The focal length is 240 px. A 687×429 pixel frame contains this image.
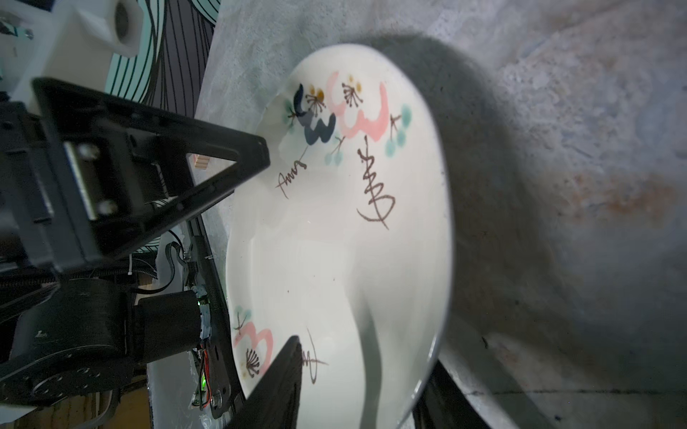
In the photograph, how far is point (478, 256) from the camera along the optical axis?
0.096 m

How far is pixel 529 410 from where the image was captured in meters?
0.084

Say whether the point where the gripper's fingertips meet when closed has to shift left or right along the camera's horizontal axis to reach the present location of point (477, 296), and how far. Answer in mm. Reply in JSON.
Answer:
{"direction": "right", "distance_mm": 51}

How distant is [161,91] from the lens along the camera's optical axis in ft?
1.276

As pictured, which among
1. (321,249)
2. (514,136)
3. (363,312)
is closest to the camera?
(514,136)

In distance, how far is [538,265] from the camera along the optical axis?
8.4 cm

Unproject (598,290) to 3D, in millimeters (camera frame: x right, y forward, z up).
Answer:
(75, 73, -23)

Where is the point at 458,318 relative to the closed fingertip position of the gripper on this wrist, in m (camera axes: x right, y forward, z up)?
(0.045, 0.007, 0.008)

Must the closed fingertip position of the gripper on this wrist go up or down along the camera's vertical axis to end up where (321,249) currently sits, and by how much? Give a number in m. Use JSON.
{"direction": "up", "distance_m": 0.028}

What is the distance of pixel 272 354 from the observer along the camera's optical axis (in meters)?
0.157

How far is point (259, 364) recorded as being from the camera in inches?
6.32

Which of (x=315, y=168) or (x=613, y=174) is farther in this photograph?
(x=315, y=168)

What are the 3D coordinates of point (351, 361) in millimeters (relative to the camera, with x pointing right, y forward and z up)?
(-1, 120, -71)

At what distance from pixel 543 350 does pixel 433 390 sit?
0.044 metres

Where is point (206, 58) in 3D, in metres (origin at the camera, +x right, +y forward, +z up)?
(-0.239, 0.393, 0.234)

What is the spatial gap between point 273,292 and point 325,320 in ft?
0.169

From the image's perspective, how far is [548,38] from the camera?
8.4 centimetres

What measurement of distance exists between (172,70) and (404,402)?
1.663 feet

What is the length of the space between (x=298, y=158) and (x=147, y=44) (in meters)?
0.375

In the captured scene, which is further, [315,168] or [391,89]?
[315,168]

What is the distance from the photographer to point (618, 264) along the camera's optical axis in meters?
0.071

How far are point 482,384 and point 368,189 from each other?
3.50 inches

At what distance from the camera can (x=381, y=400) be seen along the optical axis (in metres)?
0.086

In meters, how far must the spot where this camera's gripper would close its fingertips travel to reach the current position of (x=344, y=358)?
0.036

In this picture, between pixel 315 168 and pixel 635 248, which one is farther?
pixel 315 168

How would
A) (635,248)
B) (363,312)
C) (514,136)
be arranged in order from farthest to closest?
(363,312)
(514,136)
(635,248)

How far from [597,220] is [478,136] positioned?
46 mm
